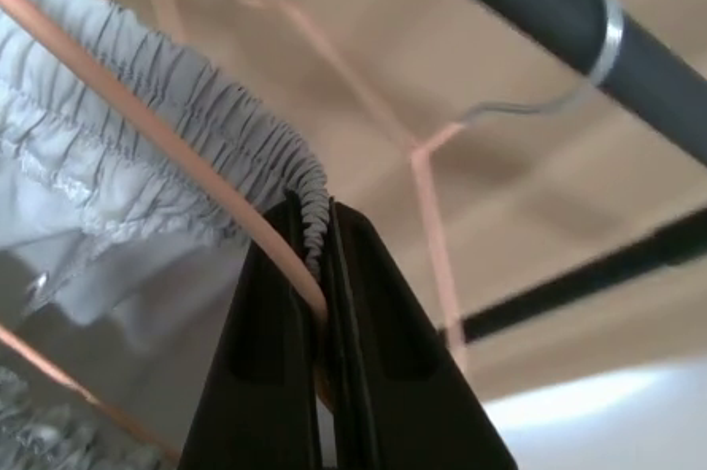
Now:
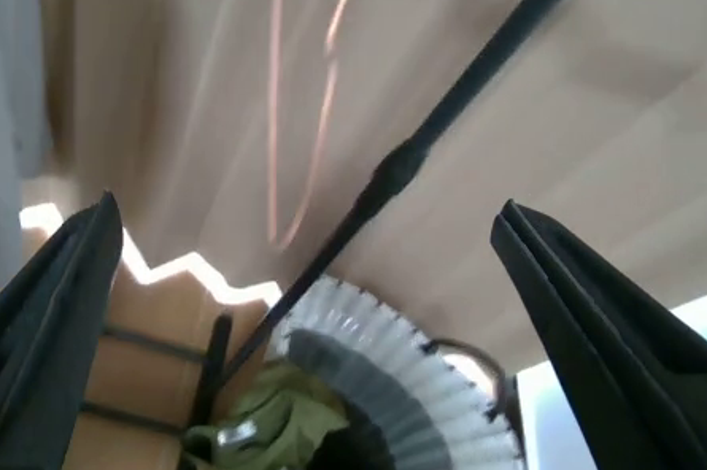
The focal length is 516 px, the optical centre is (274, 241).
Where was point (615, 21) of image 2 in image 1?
[563, 168]
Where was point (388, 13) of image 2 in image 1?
[350, 143]
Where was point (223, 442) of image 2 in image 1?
out of view
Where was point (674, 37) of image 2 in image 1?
[611, 186]
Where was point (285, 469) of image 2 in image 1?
out of view
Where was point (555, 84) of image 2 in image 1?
[500, 209]
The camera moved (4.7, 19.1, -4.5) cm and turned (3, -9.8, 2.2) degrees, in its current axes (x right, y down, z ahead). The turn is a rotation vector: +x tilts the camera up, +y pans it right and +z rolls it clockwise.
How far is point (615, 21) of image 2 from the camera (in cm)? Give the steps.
In image 1: (563, 168)
Lens distortion: small
Corrected for the turn = (563, 168) rotated by (-3, 9.8, -2.2) degrees = (687, 174)
Shift in y = 174 - 21 = 153 px
Pixels from centre = 174 - 241 = -67 px
Depth = (focal length × move down - pixels from centre × move ahead) / shift = (516 × 19.1 - (-67) × (-4.5)) / 153 = (9855.6 - 301.5) / 153 = 9554.1 / 153 = 62.4 cm
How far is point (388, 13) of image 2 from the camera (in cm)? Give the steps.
In image 1: (350, 143)
Lens distortion: small
Corrected for the turn = (350, 143) rotated by (-3, 9.8, -2.2) degrees = (439, 163)
Shift in y = 163 - 13 = 150 px
Pixels from centre = 163 - 241 = -78 px
Depth = (focal length × move down - pixels from centre × move ahead) / shift = (516 × 19.1 - (-78) × (-4.5)) / 150 = (9855.6 - 351) / 150 = 9504.6 / 150 = 63.4 cm
